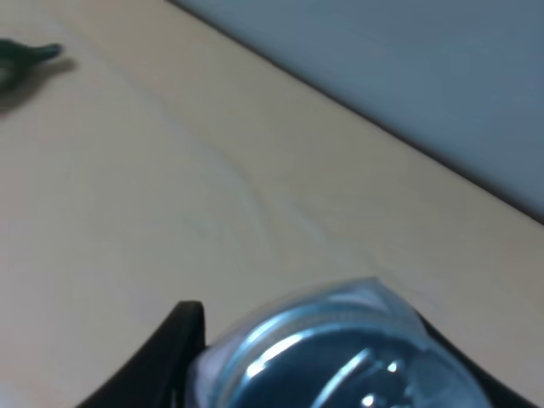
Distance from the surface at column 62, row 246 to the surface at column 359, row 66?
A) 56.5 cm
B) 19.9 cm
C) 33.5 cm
B
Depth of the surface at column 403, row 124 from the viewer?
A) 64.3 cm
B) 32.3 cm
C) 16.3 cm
B
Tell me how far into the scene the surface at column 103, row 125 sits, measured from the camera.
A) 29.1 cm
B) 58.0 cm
A
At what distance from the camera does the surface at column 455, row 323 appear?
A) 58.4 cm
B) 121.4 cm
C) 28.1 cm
C
